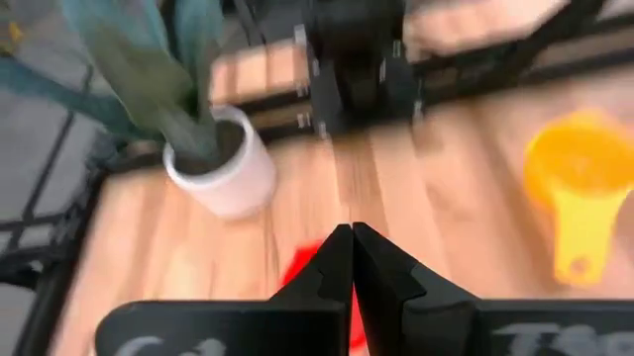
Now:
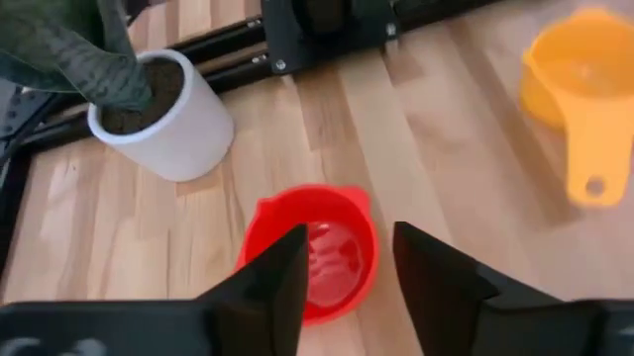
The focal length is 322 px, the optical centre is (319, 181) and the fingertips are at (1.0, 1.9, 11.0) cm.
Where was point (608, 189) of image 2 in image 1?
[587, 270]
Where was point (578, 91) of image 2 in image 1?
[570, 184]
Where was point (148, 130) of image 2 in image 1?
[212, 177]
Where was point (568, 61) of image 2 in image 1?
[564, 156]
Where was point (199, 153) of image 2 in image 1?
[247, 197]
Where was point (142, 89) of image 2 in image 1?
[211, 143]
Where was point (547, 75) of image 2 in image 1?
[545, 166]
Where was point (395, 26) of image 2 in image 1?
[421, 102]
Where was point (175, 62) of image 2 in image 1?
[238, 122]
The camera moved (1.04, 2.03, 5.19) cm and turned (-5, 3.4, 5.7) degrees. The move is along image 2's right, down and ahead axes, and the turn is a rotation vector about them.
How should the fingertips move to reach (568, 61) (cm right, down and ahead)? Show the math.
Same point in image 1: (564, 156)
Lens distortion: small
Corrected for the turn = (564, 156) rotated by (5, -3.4, -5.7) degrees = (533, 106)
Parallax in y = 106 − 61 = 45 px
Pixels from centre = 106 − 181 = -75 px
Depth = (focal length × move down − pixels from centre × move ahead) / parallax = (322 × 2.03 − (-75) × 5.19) / 45 = (653.66 − (-389.25)) / 45 = 1042.91 / 45 = 23.2 cm
Right of the camera ≈ 18.2 cm
Down from the camera ≈ -8.7 cm
From the fingertips = (right, down, depth) − fingertips = (18.2, -8.7, 23.2) − (1.0, 1.9, 11.0) = (17.2, -10.6, 12.2) cm
Between the fingers? no
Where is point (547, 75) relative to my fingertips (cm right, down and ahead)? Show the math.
Same point in image 1: (545, 166)
Lens distortion: small
Corrected for the turn = (545, 166) rotated by (5, -3.4, -5.7) degrees = (516, 118)
Parallax in y = 118 − 75 = 43 px
Pixels from centre = 118 − 181 = -63 px
Depth = (focal length × move down − pixels from centre × move ahead) / parallax = (322 × 2.03 − (-63) × 5.19) / 43 = (653.66 − (-326.97)) / 43 = 980.63 / 43 = 22.8 cm
Right of the camera ≈ 16.3 cm
Down from the camera ≈ -7.6 cm
From the fingertips = (right, down, depth) − fingertips = (16.3, -7.6, 22.8) − (1.0, 1.9, 11.0) = (15.3, -9.5, 11.8) cm
Between the fingers? no
